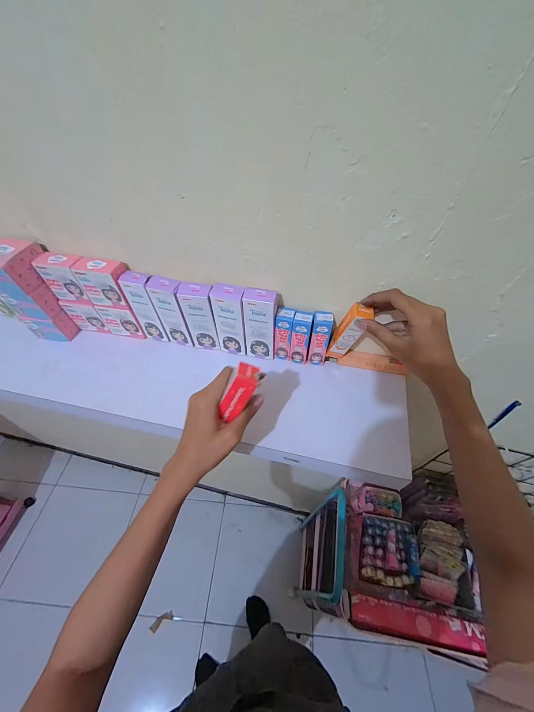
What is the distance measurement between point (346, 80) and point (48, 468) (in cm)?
167.9

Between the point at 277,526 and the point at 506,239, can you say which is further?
the point at 277,526

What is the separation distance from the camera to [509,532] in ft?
0.851

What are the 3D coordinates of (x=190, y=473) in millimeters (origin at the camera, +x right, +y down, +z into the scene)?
(-73, 111, 259)

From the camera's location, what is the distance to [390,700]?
0.878m

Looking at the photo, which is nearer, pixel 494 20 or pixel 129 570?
pixel 494 20

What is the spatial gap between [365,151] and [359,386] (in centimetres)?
26.7

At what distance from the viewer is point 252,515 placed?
120.3 centimetres

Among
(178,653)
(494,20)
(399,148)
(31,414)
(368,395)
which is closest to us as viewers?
(494,20)

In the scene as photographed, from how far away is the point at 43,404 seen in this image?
1223 mm

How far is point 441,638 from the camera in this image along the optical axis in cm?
52.0

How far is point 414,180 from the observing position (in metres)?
0.239

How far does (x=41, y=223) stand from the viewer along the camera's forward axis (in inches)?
14.89

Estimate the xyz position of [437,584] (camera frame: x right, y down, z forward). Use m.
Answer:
(0.347, 0.465, 0.556)

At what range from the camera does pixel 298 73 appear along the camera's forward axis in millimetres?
205

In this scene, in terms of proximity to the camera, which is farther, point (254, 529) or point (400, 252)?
point (254, 529)

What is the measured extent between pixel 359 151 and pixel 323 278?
125 mm

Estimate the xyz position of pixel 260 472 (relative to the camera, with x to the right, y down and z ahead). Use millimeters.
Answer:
(-26, 437, 1022)

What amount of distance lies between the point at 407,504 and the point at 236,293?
655 mm

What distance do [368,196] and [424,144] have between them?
5.2 centimetres

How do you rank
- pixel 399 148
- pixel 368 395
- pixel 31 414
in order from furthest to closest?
1. pixel 31 414
2. pixel 368 395
3. pixel 399 148

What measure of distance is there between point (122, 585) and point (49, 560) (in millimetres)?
1322

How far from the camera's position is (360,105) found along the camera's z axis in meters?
0.210
